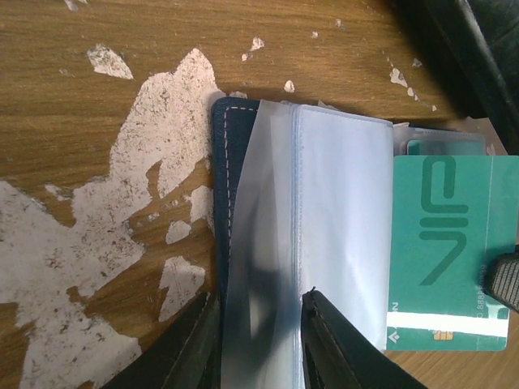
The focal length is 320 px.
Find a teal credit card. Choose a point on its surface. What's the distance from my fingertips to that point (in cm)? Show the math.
Where the fingertips would meet: pixel (260, 311), depth ≈ 9.5 cm
Teal credit card: pixel (455, 203), depth ≈ 13.1 cm
Forward = object depth - fingertip depth = 13.1 - 9.5 = 3.6 cm
Right of the fingertips ≈ 8.1 cm
Down from the fingertips ≈ -3.2 cm
Distance = √(forward² + right² + down²) = √(3.6² + 8.1² + (-3.2)²) = 9.4 cm
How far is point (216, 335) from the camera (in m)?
0.093
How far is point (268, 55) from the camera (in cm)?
10.7
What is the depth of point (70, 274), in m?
0.077
